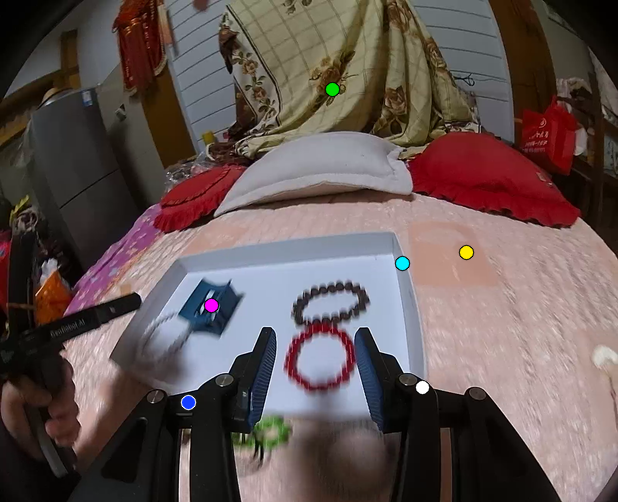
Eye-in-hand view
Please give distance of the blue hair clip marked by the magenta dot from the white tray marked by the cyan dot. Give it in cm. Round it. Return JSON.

{"result_cm": 22}

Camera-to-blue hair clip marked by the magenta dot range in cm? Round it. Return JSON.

{"result_cm": 26}

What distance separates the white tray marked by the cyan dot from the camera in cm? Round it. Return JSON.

{"result_cm": 24}

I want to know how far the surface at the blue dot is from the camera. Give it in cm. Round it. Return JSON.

{"result_cm": 7}

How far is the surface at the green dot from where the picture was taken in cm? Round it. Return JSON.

{"result_cm": 76}

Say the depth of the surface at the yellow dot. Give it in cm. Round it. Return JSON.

{"result_cm": 26}

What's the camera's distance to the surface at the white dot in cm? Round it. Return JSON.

{"result_cm": 7}

